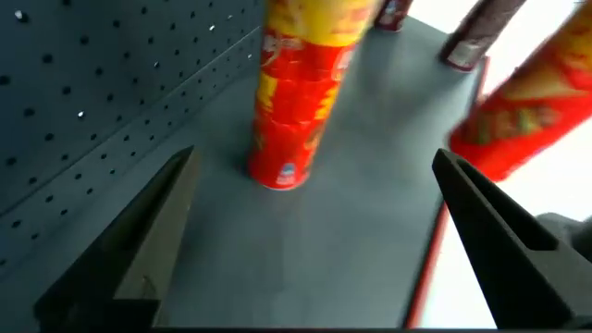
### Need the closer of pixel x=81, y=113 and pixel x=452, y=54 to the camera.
Pixel x=81, y=113, it seems.

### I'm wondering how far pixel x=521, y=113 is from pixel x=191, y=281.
Around 28.3 centimeters.

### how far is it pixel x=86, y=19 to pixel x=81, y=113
Straight line: 6.4 centimeters.

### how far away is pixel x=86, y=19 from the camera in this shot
Somewhere near 18.5 centimeters.

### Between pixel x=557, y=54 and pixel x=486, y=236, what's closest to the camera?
Should be pixel x=486, y=236.

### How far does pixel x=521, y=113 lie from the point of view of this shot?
I'd say 22.5 centimeters.

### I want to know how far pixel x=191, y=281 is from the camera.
It's 24.2 centimeters away.

